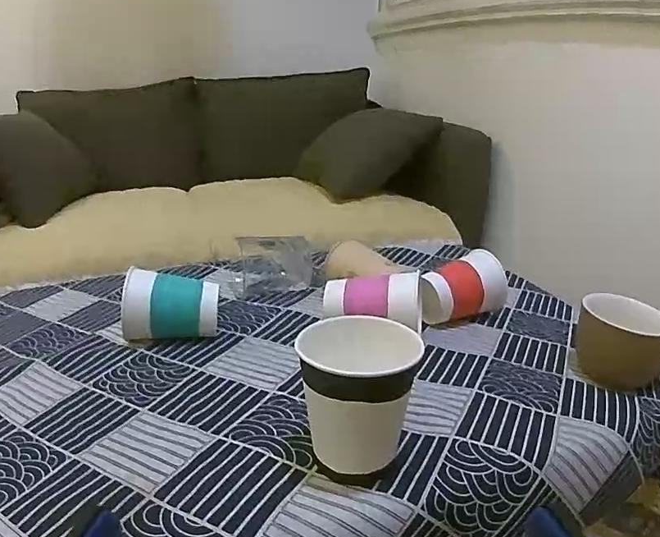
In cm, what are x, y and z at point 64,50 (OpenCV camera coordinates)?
(-81.6, -73.0, 134.4)

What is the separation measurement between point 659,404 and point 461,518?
0.251 m

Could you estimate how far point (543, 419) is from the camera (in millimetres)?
376

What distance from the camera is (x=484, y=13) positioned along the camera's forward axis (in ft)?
3.625

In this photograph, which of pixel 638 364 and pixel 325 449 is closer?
pixel 325 449

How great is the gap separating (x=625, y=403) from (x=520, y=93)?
0.869 m

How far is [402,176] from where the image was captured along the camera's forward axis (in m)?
1.339

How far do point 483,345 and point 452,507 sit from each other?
23.0 cm

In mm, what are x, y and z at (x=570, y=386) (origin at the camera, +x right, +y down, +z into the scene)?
(223, 101, 422)

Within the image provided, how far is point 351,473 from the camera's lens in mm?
298

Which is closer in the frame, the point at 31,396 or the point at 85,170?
the point at 31,396

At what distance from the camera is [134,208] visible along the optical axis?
1122 mm

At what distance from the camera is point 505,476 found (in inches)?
12.40

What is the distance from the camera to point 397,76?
5.164 ft

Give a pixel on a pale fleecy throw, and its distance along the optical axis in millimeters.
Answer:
(161, 219), 1052 millimeters

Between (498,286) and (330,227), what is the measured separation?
1.882 feet

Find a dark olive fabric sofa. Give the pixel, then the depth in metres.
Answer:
(202, 166), 1.466 metres

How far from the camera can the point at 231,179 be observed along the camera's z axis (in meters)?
1.481
